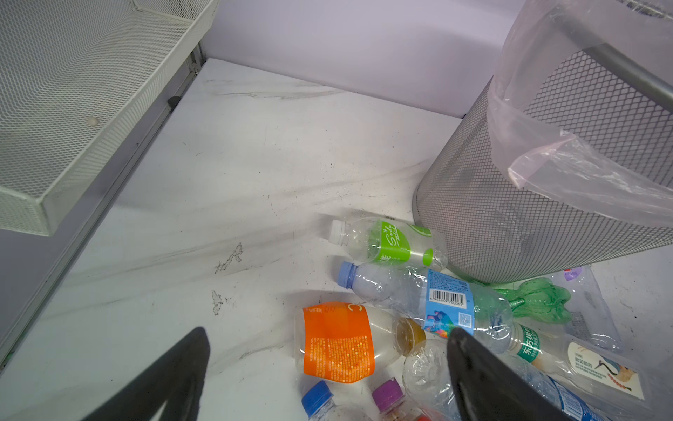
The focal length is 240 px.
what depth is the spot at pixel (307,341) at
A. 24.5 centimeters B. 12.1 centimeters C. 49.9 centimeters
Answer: A.
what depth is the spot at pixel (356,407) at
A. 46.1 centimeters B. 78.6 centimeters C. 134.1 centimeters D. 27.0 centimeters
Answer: D.
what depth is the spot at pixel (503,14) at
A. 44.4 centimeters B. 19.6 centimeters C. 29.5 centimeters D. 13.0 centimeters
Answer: A.
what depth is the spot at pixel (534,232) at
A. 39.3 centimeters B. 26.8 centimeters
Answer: B.
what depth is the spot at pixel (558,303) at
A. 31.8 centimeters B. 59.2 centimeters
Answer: A.
